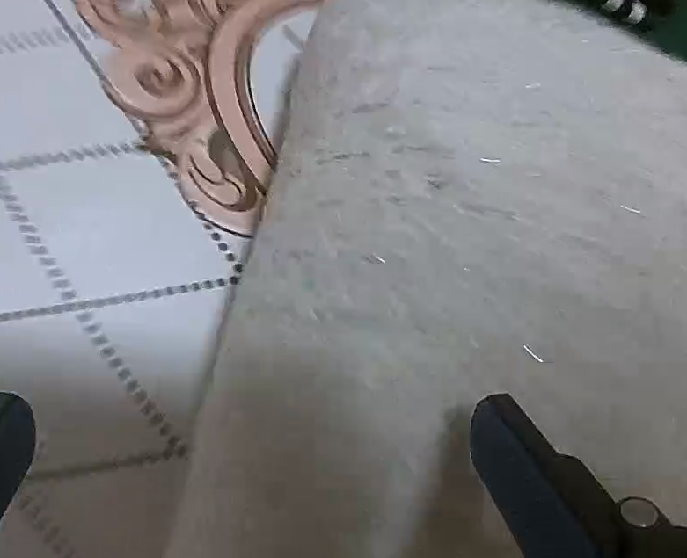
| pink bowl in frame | Nope |
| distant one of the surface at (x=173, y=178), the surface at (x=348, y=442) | surface at (x=173, y=178) |
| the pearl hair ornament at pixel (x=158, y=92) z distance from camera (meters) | Pearl hair ornament not found |
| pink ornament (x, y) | (x=192, y=57) |
